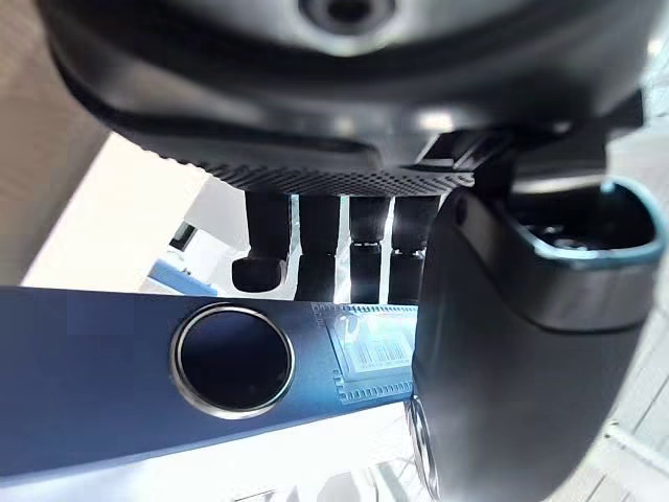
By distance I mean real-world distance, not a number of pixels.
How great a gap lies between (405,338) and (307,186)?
51mm

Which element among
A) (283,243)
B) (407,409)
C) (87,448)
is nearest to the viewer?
(87,448)

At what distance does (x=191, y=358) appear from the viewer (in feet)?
0.234

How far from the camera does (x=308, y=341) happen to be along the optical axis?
8.0cm

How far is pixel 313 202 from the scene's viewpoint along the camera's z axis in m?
0.128

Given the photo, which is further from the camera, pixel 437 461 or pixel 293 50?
pixel 437 461

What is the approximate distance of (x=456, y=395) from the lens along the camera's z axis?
2.25 inches

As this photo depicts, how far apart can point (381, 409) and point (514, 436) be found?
0.034m

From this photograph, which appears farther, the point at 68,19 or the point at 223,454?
the point at 223,454

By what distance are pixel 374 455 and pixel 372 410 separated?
0.043 m

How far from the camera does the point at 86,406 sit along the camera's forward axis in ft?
0.211

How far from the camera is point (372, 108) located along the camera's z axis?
45mm

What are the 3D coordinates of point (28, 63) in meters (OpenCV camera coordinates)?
(-0.159, -0.101, 0.149)

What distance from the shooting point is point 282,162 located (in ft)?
0.198

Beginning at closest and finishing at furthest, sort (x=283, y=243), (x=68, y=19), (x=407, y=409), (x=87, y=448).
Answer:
1. (x=68, y=19)
2. (x=87, y=448)
3. (x=407, y=409)
4. (x=283, y=243)

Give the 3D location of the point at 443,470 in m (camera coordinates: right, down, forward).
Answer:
(0.020, 0.042, 0.065)

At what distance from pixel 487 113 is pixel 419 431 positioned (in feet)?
0.216

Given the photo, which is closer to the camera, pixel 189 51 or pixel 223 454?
pixel 189 51

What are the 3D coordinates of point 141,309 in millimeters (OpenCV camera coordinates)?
(-39, 8, 59)

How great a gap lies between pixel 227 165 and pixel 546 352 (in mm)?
67

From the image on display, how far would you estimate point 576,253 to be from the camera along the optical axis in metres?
0.037

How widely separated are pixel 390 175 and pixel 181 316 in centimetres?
5.8

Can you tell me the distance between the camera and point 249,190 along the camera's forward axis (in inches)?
4.77
